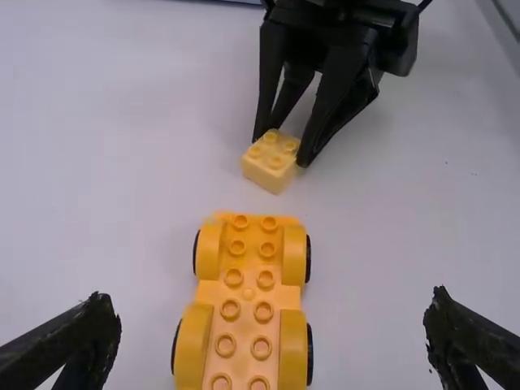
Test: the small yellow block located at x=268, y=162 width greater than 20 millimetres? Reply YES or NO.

YES

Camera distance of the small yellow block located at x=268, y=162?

Close to 20.6 centimetres.

